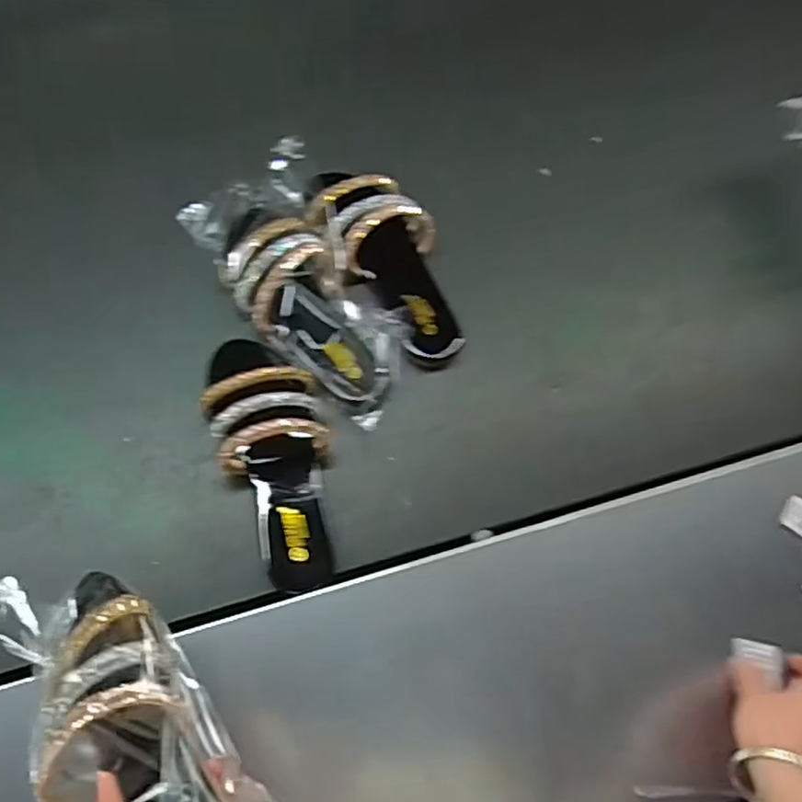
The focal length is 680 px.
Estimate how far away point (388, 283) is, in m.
0.656
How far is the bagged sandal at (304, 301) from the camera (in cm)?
68.4
